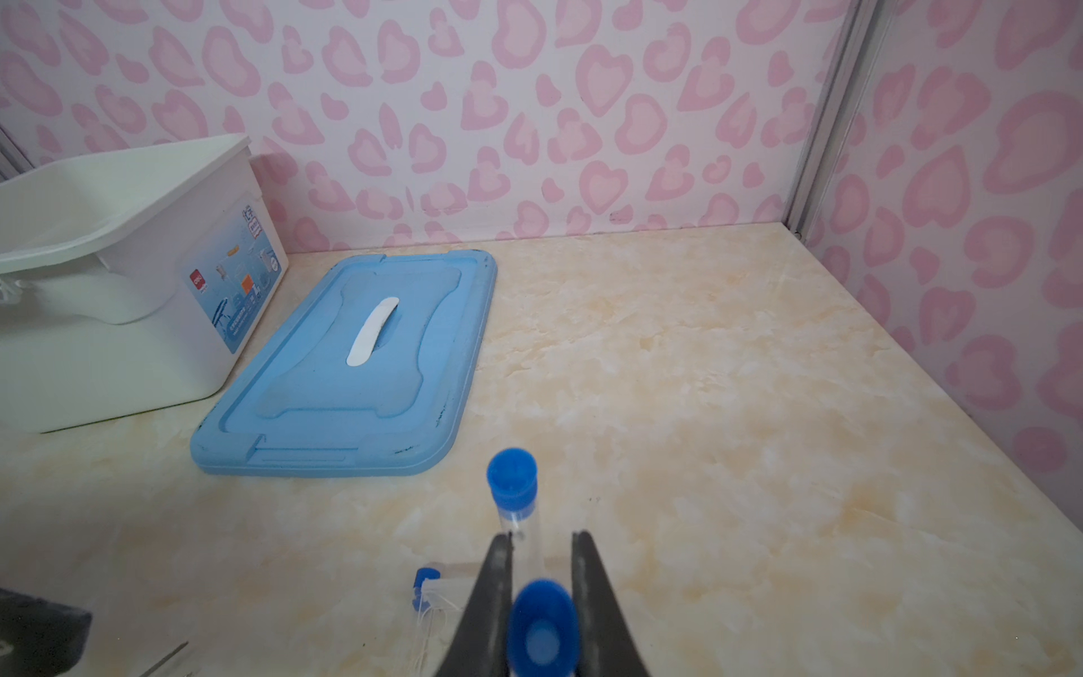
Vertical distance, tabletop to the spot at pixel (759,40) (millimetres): 208
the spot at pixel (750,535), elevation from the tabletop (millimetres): 0
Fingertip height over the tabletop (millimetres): 172
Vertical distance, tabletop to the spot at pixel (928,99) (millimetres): 160
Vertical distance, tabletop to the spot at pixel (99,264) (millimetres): 153
